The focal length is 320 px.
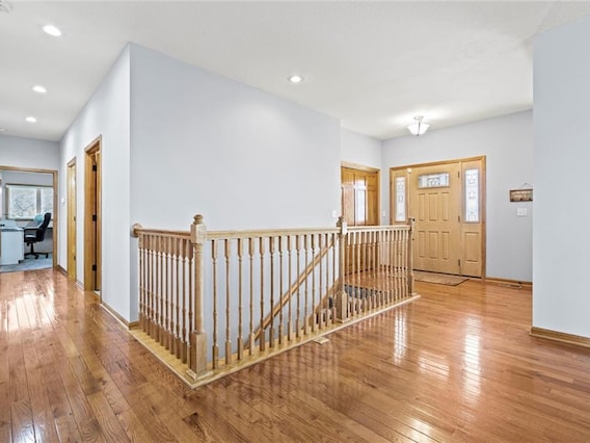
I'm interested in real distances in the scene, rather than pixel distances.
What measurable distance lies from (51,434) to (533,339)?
11.3 feet

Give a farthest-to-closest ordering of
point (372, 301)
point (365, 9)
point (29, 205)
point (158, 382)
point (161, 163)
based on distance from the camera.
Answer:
point (29, 205)
point (372, 301)
point (161, 163)
point (365, 9)
point (158, 382)

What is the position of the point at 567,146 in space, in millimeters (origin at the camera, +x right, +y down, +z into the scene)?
(2274, -629, 2780)

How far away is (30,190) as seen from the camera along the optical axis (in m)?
8.62

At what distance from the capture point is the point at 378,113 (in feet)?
16.9

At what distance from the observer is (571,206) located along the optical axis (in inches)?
109

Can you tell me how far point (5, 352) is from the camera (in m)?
2.36

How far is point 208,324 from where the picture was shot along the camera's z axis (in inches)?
136

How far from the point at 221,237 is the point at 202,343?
27.4 inches

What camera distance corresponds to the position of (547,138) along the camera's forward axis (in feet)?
9.44

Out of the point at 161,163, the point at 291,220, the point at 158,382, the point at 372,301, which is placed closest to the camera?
the point at 158,382

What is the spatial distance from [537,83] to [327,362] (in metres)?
2.99

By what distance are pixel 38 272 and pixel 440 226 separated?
7394mm

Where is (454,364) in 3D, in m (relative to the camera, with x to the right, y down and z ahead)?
(1.12, 1.00, 2.31)

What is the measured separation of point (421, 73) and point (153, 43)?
284 cm

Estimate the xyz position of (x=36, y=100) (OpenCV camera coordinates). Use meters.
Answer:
(-3.58, -1.68, 4.39)

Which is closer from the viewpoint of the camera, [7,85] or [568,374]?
[568,374]

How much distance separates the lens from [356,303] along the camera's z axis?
3.52 meters

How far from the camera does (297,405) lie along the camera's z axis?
178cm

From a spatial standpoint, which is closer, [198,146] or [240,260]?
[240,260]

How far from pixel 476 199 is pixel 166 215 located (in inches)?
195

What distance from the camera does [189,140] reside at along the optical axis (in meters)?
3.38

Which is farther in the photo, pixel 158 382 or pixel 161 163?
pixel 161 163
